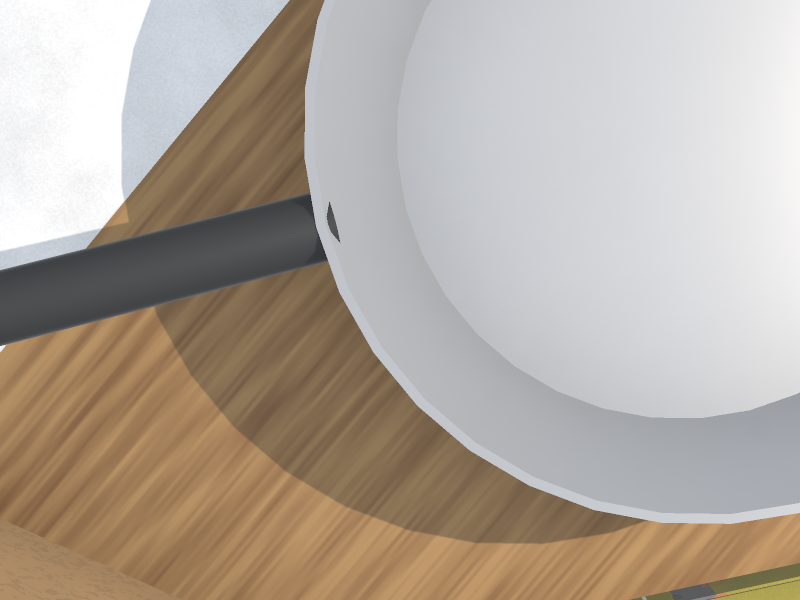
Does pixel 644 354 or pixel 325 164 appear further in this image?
pixel 644 354

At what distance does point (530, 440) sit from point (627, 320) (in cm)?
5.6

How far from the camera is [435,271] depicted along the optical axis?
19.14 inches

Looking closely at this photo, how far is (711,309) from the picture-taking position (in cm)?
48.5

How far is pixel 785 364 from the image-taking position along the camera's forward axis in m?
0.485

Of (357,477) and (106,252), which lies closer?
(106,252)

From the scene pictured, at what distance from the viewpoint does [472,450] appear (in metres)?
0.447

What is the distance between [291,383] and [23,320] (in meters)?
0.098

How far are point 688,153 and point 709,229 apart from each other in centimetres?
2.6

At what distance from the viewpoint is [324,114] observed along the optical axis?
448 mm

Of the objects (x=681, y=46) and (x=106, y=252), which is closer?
(x=106, y=252)

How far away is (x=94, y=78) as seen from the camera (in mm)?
490

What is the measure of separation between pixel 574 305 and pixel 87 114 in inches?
6.82

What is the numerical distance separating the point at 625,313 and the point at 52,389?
0.193 meters

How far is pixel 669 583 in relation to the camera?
0.493m

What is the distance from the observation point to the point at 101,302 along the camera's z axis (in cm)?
43.7

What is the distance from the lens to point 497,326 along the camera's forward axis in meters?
0.487

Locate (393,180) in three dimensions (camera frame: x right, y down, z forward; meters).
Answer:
(-0.002, -0.039, 0.481)

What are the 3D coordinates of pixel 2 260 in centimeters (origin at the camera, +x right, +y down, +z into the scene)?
(-13.3, -1.3, 49.4)

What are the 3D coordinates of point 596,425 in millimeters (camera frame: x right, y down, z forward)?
(64, 41, 478)

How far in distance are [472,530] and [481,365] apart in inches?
2.31
